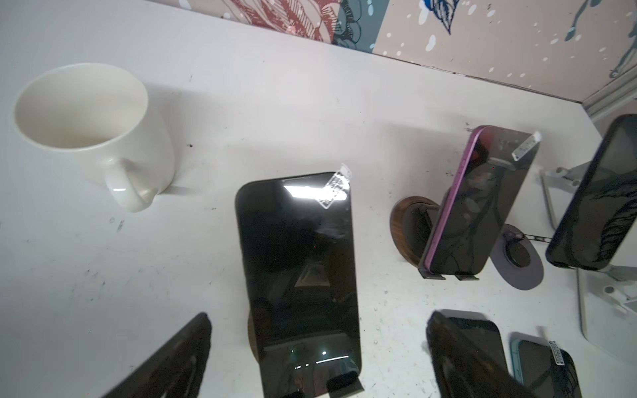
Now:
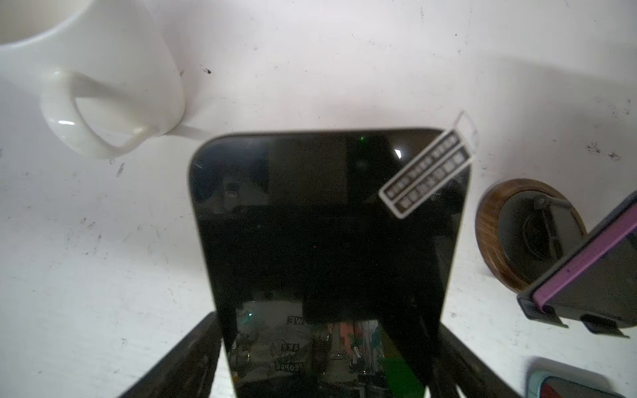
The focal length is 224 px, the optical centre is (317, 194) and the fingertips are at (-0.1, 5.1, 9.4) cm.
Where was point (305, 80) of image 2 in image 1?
[264, 146]
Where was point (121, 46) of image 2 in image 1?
[150, 139]
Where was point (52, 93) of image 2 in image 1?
[111, 171]
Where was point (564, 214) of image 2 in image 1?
[435, 213]
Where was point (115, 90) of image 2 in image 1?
[141, 166]
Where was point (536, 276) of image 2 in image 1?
[424, 251]
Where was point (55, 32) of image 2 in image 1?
[120, 137]
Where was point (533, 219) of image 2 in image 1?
[421, 220]
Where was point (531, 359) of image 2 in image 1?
[437, 311]
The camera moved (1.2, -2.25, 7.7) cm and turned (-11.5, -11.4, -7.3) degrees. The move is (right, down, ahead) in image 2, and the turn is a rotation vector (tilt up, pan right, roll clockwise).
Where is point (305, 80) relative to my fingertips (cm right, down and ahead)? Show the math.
Match in image 1: (264, 146)
Lens distortion: small, but non-square pixels can throw off triangulation
Depth by eye ≈ 21.4 cm
Right of the camera ≈ -1.1 cm
Down from the camera ≈ -10.2 cm
From the fingertips = (right, down, depth) - fingertips = (-1.1, -10.2, 21.4) - (-0.1, 5.1, 9.4) = (-1.0, -15.3, 12.0) cm
If I closed now, would that point be between the fingertips? no
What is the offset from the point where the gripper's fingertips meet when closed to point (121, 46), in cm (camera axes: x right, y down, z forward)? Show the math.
Match in image 1: (150, 139)
Lens distortion: small
Corrected for the turn = (150, 139) rotated by (11.5, 11.4, 7.3) degrees = (212, 80)
Shift in x = 212 - 121 = 91 px
Pixels from centre = 212 - 317 = -105 px
Depth = (focal length · move right - pixels from centre · move ahead) / shift = (224 · 1.2 - (-105) · 7.7) / 91 = (268.8 - (-808.5)) / 91 = 1077.3 / 91 = 11.8 cm
Right of the camera ≈ -10.3 cm
Down from the camera ≈ -7.3 cm
From the fingertips = (right, down, depth) - fingertips = (-10.3, -7.3, 11.8) - (-0.1, 5.1, 9.4) = (-10.2, -12.4, 2.4) cm
If I closed now, would that point be between the fingertips? no
